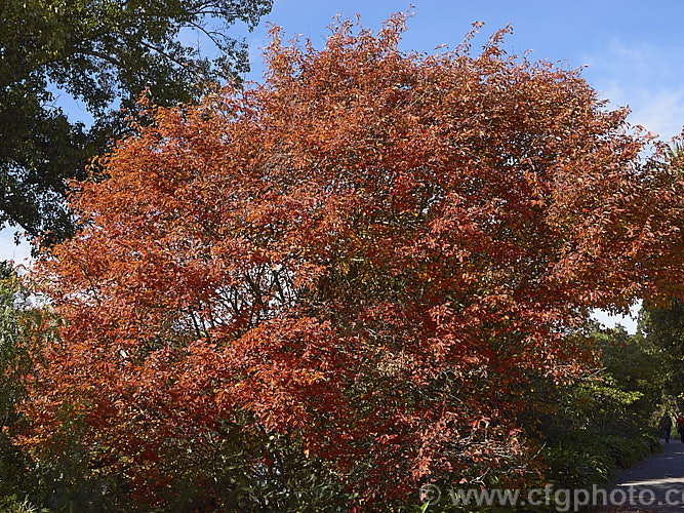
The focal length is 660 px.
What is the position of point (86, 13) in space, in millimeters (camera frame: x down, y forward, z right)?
(-5830, 15804, -6138)

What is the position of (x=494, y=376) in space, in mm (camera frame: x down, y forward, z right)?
(1577, 8667, 2018)

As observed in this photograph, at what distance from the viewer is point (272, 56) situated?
946 centimetres

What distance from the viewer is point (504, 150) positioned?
349 inches

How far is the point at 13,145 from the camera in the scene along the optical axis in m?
15.4

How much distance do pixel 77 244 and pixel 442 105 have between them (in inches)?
194

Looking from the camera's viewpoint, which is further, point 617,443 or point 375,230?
point 617,443

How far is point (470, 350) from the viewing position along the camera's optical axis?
785cm

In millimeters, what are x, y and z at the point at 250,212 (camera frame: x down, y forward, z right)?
(-465, 7006, -973)

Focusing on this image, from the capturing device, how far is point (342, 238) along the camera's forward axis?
7410 mm

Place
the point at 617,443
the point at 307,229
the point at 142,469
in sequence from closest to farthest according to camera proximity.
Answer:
the point at 307,229, the point at 142,469, the point at 617,443

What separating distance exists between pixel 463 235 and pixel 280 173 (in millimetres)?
2214

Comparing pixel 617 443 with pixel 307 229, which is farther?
pixel 617 443

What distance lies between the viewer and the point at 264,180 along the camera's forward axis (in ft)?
25.1

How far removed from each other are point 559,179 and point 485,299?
174cm

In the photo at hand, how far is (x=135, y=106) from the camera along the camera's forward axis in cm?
1715

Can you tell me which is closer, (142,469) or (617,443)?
(142,469)

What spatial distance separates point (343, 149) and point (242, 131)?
135cm

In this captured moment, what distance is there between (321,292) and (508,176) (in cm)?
281

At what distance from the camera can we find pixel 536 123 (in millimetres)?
8713

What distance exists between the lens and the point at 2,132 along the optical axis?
15441mm

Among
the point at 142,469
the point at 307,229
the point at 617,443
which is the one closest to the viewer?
the point at 307,229

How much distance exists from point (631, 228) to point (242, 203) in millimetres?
4559
